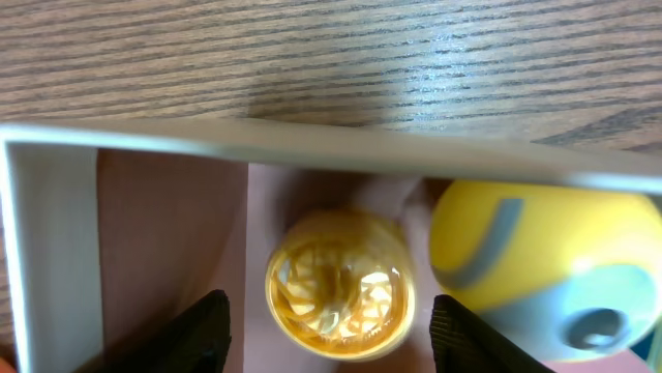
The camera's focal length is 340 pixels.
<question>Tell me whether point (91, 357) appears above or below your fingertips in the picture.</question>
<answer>Below.</answer>
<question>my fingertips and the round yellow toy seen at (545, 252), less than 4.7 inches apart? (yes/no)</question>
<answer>Yes.</answer>
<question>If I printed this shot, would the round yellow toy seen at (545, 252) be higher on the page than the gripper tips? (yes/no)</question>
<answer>Yes.</answer>
